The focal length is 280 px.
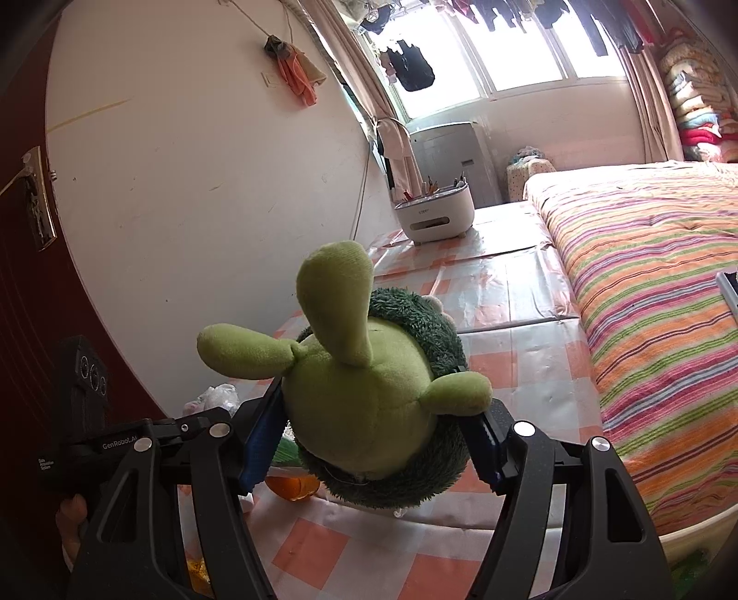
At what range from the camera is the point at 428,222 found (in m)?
0.696

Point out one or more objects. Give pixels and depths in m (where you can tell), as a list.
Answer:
- striped bed (646, 300)
- green plush toy (369, 396): 0.082 m

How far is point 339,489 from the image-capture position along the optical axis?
4.27 inches

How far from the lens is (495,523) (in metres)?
0.138

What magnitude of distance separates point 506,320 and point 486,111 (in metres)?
2.416

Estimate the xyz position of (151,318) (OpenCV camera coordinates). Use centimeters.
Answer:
(-51.0, 3.6, 52.0)

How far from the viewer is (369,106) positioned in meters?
1.379

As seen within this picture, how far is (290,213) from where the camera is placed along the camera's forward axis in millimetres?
933

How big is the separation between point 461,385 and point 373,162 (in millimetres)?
1610

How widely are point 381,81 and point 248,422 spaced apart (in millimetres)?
1852

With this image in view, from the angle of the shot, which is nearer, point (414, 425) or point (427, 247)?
point (414, 425)

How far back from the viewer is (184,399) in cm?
55.8

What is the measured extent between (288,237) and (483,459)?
0.942 meters

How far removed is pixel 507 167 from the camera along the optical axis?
1904mm

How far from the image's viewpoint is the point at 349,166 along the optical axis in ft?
4.169

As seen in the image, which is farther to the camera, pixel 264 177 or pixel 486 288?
pixel 264 177

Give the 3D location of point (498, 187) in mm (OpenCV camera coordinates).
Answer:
(1068, -962, 2054)

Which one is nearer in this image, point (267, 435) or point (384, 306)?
point (267, 435)
